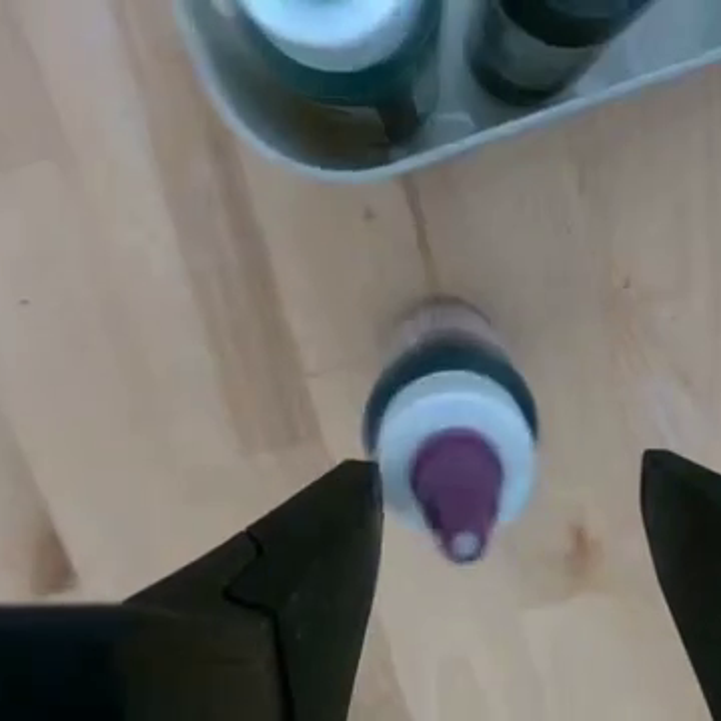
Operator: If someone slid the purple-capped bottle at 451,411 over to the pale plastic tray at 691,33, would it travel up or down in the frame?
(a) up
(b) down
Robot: a
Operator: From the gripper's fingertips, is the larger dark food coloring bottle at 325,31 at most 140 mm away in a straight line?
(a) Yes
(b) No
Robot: a
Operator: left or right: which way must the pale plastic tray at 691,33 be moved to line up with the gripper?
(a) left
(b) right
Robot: a
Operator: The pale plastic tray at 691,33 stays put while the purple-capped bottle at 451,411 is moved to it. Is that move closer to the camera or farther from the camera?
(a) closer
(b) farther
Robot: b
